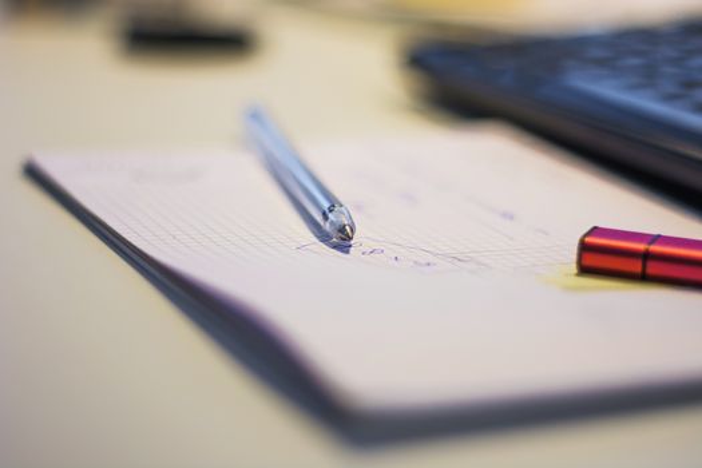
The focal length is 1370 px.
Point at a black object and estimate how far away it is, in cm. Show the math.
Location: (185, 36)
Endpoints: (125, 32), (252, 39)
Apparent span = sqrt((252 - 125)^2 + (39 - 32)^2) = 127 px
Real span: about 8.3 cm
Depth = focal length * real span / apparent span = 1370 * 8.3 / 127 = 89.5 cm
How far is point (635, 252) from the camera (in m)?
0.476
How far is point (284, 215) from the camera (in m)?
0.527
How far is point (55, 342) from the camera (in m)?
0.454
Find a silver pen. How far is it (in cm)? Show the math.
Location: (298, 177)
Endpoints: (246, 110), (349, 240)
Apparent span = sqrt((349 - 246)^2 + (240 - 110)^2) = 166 px
Real span: about 6.6 cm
Depth = focal length * real span / apparent span = 1370 * 6.6 / 166 = 54.5 cm
